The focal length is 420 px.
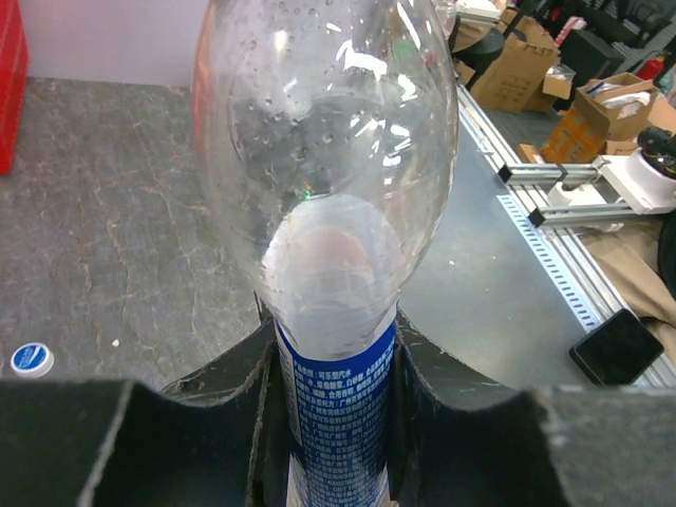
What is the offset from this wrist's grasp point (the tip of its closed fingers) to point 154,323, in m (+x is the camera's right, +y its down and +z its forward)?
(-0.202, 0.055, 0.295)

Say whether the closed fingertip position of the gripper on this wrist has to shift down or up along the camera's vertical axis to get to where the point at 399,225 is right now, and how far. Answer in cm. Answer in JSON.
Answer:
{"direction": "up", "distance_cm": 2.6}

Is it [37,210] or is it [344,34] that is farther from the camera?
[37,210]

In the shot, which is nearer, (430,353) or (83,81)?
(430,353)

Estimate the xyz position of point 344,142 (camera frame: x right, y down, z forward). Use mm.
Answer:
(0, -22, 80)

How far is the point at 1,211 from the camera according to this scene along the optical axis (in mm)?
473

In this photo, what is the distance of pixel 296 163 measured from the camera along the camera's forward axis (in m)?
0.082

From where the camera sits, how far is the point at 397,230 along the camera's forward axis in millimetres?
88

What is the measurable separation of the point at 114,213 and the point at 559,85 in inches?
115.54

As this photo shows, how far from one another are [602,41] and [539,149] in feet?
3.791

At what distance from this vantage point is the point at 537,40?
99.14 inches

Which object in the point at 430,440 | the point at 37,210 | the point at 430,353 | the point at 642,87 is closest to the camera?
the point at 430,440

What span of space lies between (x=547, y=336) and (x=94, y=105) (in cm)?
74.8

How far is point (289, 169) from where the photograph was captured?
8.2 centimetres

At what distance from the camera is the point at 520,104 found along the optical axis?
2.734 metres

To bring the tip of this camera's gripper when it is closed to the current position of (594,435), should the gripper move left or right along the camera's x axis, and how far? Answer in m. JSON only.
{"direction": "right", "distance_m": 0.022}

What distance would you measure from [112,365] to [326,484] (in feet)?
1.215

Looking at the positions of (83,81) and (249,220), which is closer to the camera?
(249,220)

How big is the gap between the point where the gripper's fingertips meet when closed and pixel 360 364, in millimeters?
51

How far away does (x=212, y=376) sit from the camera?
82mm

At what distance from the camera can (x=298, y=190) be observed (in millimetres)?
83

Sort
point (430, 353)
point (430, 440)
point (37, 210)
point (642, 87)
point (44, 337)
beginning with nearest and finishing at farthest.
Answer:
1. point (430, 440)
2. point (430, 353)
3. point (44, 337)
4. point (37, 210)
5. point (642, 87)

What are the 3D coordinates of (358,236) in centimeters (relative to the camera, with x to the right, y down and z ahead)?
(0.3, -0.4, 8.5)

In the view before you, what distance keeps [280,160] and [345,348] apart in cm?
4.4

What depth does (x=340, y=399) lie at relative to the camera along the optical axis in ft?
0.332

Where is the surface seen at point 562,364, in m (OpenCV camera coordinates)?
(0.298, 0.150, 0.561)

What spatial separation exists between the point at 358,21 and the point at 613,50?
3.606 m
